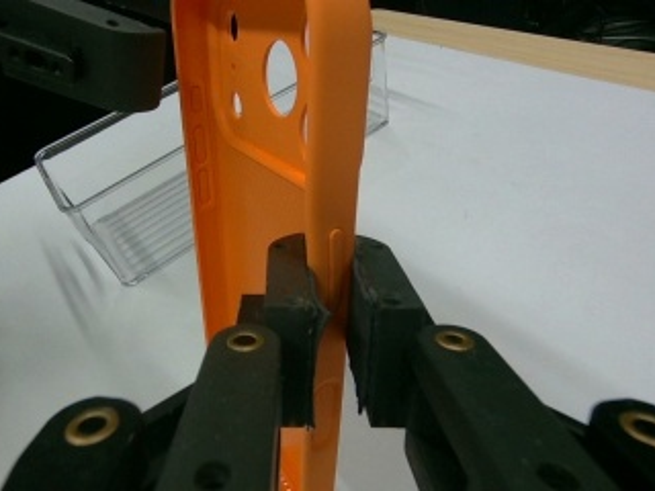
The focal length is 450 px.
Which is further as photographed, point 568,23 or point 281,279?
point 568,23

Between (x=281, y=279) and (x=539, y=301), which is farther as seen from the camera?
(x=539, y=301)

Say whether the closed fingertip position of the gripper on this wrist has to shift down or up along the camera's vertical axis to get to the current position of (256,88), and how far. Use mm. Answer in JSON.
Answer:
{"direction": "up", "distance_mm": 40}

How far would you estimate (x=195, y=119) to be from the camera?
11.5 centimetres

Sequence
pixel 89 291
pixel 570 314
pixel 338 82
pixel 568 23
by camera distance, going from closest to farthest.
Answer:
1. pixel 338 82
2. pixel 570 314
3. pixel 89 291
4. pixel 568 23

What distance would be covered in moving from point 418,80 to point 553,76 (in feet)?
0.36

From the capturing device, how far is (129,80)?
0.358 feet

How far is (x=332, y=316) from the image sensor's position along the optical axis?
8.8 cm

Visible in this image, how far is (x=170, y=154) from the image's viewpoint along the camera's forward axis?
0.918 feet

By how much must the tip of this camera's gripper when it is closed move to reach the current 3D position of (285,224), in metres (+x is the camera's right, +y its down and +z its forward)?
(-0.008, -0.011, -0.010)

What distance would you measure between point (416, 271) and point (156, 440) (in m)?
0.22

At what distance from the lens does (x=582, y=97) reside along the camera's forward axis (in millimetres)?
359

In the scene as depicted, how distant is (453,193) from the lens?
0.31 metres

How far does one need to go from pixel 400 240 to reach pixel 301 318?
219 millimetres

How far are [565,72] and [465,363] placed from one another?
0.44 m

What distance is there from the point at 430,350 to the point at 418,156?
0.29 meters

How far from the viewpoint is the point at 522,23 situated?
1513 mm

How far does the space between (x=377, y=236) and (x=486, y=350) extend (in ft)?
0.73

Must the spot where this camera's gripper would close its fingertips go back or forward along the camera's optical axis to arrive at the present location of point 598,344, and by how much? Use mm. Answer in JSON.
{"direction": "forward", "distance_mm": 105}

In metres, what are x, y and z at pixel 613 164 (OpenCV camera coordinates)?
(0.182, -0.052, 0.301)

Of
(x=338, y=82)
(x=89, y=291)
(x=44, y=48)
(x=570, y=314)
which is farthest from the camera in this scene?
(x=89, y=291)

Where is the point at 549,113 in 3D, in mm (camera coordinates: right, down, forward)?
(167, -100, 351)

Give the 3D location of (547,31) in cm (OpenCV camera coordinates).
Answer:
(78.0, -76.4, 165.2)

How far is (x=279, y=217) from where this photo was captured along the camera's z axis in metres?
0.10

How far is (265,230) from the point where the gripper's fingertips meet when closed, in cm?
1.8

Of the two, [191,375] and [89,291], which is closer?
[191,375]

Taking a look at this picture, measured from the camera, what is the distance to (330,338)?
9.0 cm
